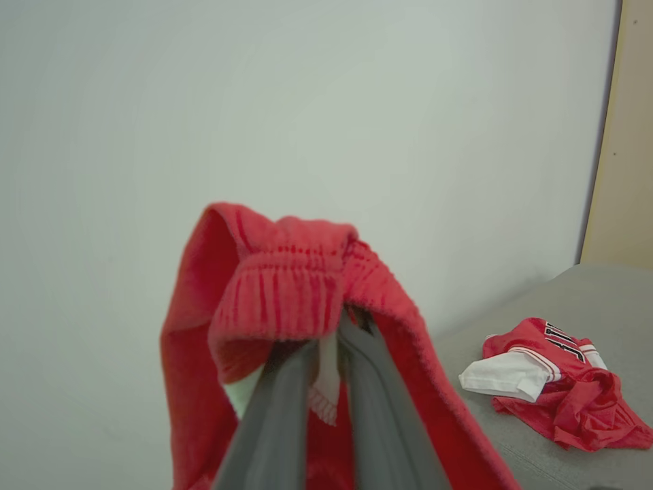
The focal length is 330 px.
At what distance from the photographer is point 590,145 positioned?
4.543 ft

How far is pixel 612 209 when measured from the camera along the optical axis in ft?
4.423

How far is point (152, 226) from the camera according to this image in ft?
1.391

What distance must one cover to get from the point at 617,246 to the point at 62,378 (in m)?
1.819

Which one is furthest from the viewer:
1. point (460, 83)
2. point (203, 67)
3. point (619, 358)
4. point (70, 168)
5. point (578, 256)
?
point (578, 256)

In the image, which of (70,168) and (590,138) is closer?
(70,168)

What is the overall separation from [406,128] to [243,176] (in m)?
0.366

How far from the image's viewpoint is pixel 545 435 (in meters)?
0.450

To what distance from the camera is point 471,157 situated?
84.3 cm

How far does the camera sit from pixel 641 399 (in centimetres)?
47.8

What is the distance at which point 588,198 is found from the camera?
147.9 centimetres

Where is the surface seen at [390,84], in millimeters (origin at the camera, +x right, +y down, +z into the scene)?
(120, -301, 632)

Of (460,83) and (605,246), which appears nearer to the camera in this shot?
(460,83)

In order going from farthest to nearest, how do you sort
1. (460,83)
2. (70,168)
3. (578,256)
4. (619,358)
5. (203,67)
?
(578,256), (460,83), (619,358), (203,67), (70,168)

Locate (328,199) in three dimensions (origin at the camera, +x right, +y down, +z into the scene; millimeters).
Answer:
(3, -80, 594)

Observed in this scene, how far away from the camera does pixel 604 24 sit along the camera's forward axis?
4.063 ft

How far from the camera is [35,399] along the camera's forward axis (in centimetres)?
36.8

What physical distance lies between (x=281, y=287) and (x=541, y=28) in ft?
4.039

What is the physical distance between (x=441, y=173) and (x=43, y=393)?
814 millimetres

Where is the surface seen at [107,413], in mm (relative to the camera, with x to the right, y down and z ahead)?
(-297, 228, 422)

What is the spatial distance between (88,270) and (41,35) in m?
0.254

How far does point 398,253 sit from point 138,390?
550 millimetres

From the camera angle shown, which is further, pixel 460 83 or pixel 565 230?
pixel 565 230
